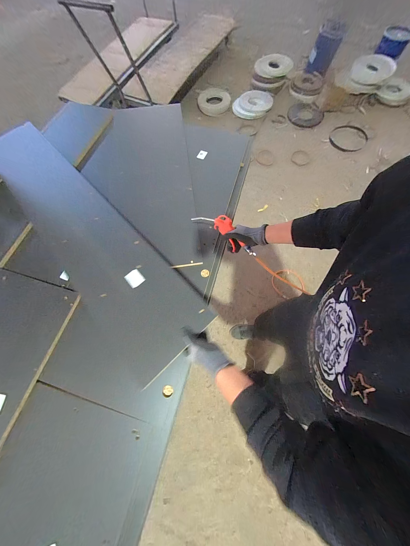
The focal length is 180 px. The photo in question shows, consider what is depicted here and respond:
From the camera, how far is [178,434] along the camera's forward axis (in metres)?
1.157

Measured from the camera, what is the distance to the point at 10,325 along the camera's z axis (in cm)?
72.4

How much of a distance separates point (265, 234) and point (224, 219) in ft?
0.516

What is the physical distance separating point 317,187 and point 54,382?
93.29 inches

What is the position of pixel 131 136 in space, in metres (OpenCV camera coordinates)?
(-0.476, -0.884, 1.173)

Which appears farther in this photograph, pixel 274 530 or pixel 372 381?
pixel 274 530

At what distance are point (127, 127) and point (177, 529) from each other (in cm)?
235.9

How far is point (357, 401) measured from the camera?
0.195 metres

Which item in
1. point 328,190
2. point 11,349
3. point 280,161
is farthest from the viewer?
point 280,161

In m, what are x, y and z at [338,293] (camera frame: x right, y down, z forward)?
(0.202, 0.032, 0.275)

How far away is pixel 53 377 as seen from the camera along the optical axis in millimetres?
601

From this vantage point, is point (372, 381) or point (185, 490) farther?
point (185, 490)

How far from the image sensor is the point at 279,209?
174.7 cm

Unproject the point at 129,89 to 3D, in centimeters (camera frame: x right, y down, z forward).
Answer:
(-83.3, -203.5, 200.8)

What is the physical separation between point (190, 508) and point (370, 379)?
1525 millimetres

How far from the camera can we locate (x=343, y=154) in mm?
2005

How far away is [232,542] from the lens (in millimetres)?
984

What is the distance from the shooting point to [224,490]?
1068mm

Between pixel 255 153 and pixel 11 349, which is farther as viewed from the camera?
pixel 255 153

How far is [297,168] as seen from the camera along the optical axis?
1952 millimetres

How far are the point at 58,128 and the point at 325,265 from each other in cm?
199.7

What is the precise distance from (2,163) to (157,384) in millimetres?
1349

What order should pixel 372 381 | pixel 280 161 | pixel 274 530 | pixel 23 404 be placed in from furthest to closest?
pixel 280 161
pixel 274 530
pixel 23 404
pixel 372 381
